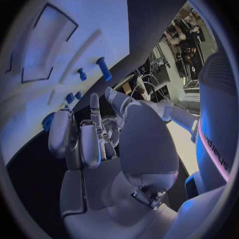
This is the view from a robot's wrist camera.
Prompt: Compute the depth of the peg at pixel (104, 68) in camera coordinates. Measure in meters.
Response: 0.129 m

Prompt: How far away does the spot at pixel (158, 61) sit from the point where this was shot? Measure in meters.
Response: 1.034 m

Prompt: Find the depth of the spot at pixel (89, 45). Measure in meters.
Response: 0.078 m

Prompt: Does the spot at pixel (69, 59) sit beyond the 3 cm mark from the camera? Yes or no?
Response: yes

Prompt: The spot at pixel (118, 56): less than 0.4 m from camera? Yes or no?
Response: yes

